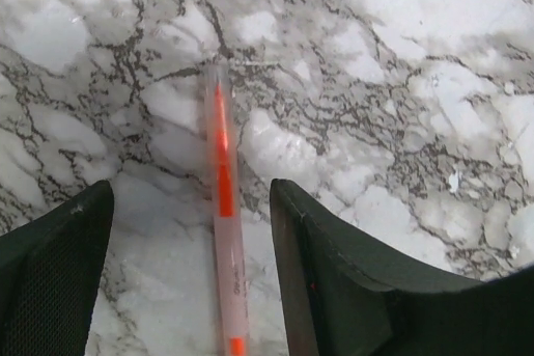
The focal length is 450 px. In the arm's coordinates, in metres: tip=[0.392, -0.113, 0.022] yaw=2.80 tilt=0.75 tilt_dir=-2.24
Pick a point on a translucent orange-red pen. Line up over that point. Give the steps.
Translucent orange-red pen: pixel (219, 97)
Going straight down, the gripper lands at: (183, 180)
Offset right in the image ≈ 0.013 m
Offset up in the image ≈ 0.029 m
Image right, in the arm's axes = (cos(yaw), sin(yaw)) = (cos(2.80), sin(2.80)) = (-0.942, 0.335)
Image up, in the arm's axes = (-sin(yaw), cos(yaw)) = (-0.335, -0.942)
Move = offset right × image right + offset up × image up = 0.013 × (-0.942, 0.335) + 0.029 × (-0.335, -0.942) = (-0.022, -0.023) m
Goal = tip + move = (0.392, -0.113) + (-0.022, -0.023) = (0.370, -0.136) m
Distance to move = √((-0.022)² + (-0.023)²) = 0.032 m
Lined up before moving (within 0.02 m)? 0.032 ≥ 0.02, so no
